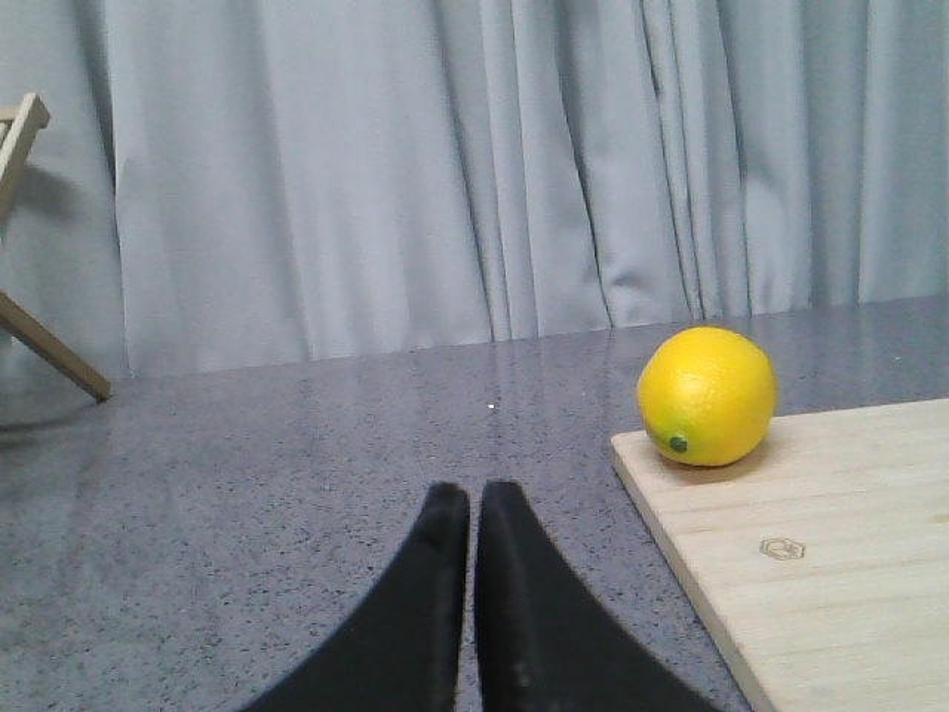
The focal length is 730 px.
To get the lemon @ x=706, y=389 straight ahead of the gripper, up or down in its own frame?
Down.
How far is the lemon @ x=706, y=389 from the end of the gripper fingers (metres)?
0.258 m.
